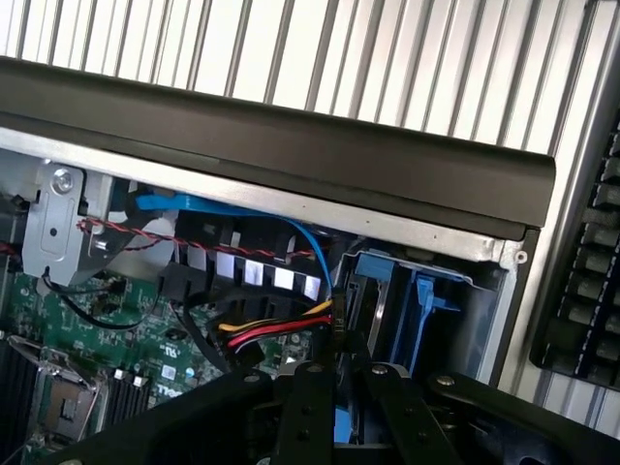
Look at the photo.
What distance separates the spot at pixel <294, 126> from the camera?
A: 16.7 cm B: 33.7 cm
A
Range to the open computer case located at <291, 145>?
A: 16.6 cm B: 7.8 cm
A
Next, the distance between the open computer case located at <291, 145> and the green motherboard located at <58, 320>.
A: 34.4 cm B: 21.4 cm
A
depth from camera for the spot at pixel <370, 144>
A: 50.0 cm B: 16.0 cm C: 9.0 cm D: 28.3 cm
B
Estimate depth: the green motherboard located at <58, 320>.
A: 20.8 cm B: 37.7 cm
B
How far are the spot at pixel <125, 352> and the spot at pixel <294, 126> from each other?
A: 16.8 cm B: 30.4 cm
B
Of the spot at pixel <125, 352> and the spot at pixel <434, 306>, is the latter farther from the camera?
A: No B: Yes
A
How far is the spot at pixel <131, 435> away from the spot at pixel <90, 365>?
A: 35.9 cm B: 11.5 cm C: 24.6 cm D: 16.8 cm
A
